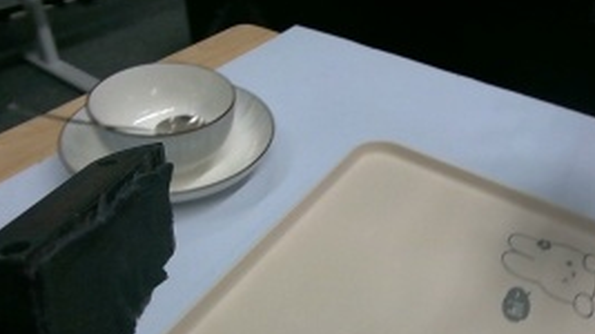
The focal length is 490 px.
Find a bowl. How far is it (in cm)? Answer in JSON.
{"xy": [161, 103], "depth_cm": 43.4}
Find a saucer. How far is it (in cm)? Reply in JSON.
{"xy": [199, 181], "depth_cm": 40.9}
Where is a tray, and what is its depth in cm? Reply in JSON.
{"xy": [431, 297], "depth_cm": 34.2}
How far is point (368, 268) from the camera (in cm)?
35.9
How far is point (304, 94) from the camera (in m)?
0.557
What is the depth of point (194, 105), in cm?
43.8
